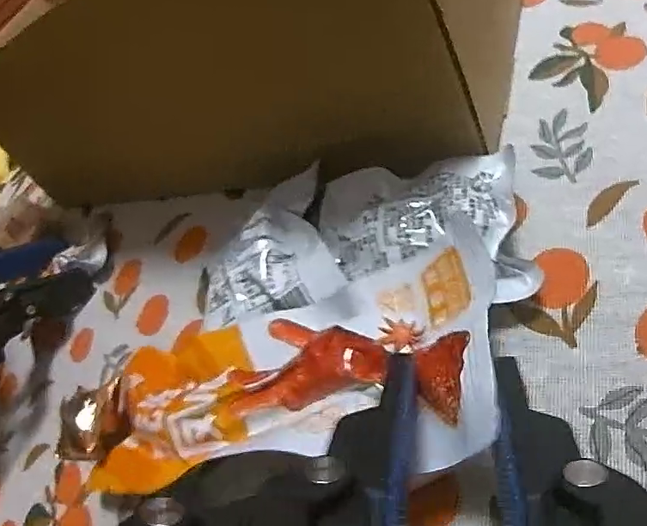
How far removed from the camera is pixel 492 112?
18.0 cm

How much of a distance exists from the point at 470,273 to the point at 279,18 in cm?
9.7

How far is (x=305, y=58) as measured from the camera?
16.3 centimetres

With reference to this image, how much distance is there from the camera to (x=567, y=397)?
129mm

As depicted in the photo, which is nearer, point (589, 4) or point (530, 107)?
point (530, 107)

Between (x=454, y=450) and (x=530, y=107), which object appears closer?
(x=454, y=450)

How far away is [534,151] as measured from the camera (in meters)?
0.182

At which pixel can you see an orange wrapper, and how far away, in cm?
(292, 394), 15.3 cm

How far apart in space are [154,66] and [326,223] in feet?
0.299

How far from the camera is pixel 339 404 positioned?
0.144 meters

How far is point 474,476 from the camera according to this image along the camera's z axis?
13.0cm

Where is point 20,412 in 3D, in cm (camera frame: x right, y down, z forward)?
(-16.9, 8.0, 24.7)

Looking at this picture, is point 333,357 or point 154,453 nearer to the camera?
point 333,357

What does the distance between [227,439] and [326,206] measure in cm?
8.9

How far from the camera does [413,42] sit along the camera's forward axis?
145 mm

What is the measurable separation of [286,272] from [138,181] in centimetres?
13.8

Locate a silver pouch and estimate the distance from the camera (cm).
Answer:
[378, 230], 16.9 cm

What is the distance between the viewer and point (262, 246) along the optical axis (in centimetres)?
18.9

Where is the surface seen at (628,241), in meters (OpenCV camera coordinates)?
(0.093, -0.006, 0.144)
